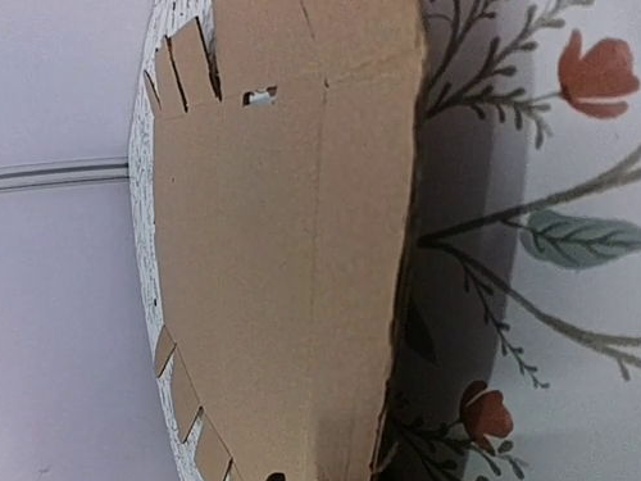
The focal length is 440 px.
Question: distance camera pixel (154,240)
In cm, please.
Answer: roughly 39.2 centimetres

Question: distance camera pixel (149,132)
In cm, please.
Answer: roughly 37.4 centimetres

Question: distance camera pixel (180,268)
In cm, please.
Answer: roughly 26.9 centimetres

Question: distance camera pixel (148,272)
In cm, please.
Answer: roughly 47.0 centimetres

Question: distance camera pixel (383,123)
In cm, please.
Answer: roughly 7.0 centimetres

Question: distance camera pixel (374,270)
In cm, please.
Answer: roughly 7.6 centimetres

